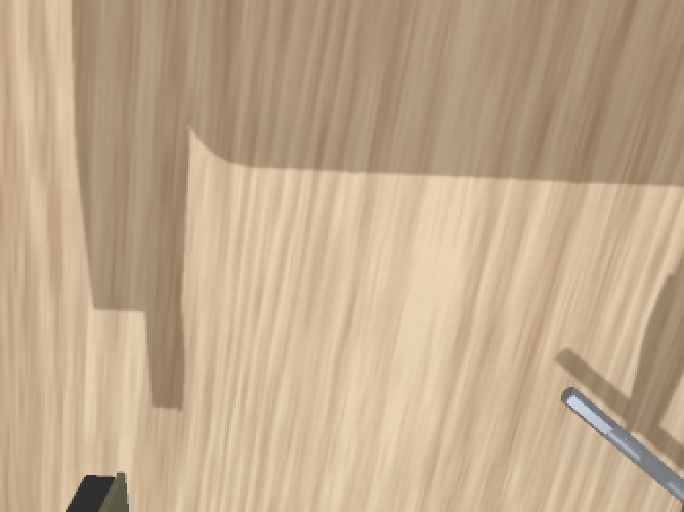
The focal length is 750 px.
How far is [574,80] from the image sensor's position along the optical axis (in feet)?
0.39

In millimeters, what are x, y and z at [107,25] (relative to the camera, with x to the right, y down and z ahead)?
(-36, -35, 119)

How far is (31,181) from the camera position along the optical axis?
0.13 m

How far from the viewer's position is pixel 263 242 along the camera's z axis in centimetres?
12.9

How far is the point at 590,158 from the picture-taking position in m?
0.12

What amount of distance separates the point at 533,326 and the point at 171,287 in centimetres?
6.4

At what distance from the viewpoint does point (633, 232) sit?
0.413ft

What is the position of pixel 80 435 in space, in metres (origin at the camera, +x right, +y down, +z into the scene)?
(-0.050, 0.034, 0.143)

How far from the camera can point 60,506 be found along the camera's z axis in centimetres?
14.9

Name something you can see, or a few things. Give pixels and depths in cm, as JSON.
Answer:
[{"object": "screwdriver", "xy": [676, 486], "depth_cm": 13.0}]

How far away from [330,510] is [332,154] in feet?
0.23

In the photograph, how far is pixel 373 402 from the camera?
13.8 centimetres

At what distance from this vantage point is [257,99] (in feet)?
0.40
